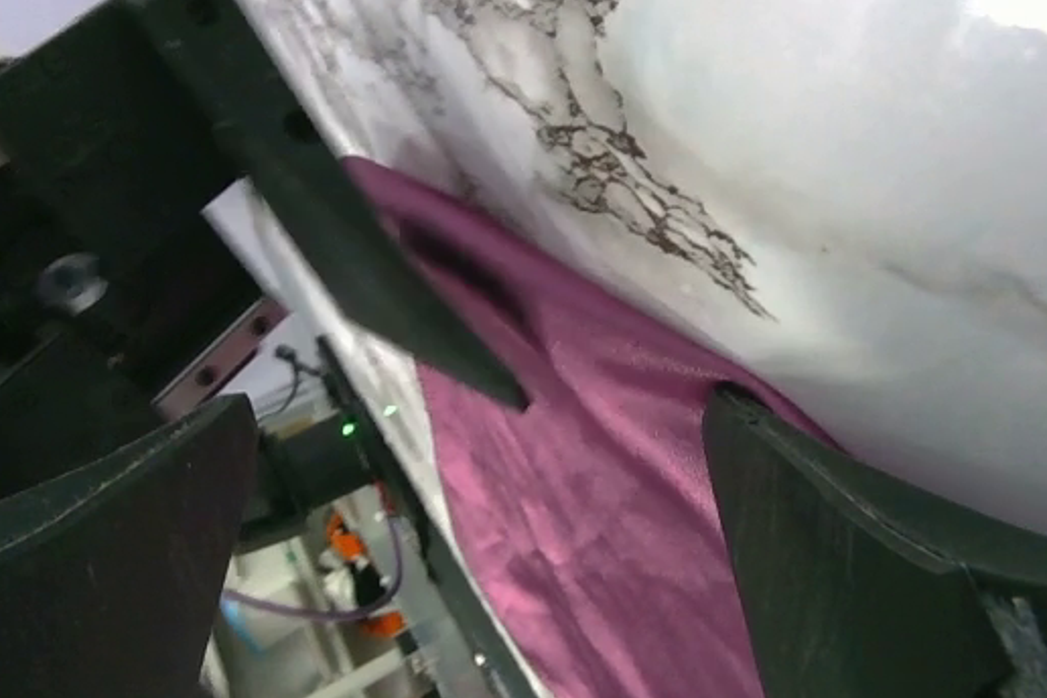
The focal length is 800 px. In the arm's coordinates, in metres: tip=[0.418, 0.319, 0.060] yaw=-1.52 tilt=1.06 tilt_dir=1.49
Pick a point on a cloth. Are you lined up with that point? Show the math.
Cloth: pixel (579, 498)
Where the gripper would land if it went straight down: (644, 335)
Error right in the image ≈ -0.021 m
Error up in the image ≈ -0.090 m
Image right, in the arm's axes = (cos(yaw), sin(yaw)) = (cos(-1.52), sin(-1.52)) = (0.051, -0.999)
Image up, in the arm's axes = (-sin(yaw), cos(yaw)) = (0.999, 0.051)
Move = error right × image right + error up × image up = -0.021 × (0.051, -0.999) + (-0.090) × (0.999, 0.051) = (-0.091, 0.016) m
Target = tip + move = (0.418, 0.319) + (-0.091, 0.016) = (0.327, 0.335) m
Length of the move = √((-0.091)² + 0.016²) = 0.092 m
Lined up (within 0.02 m)? 0.092 ≥ 0.02, so no
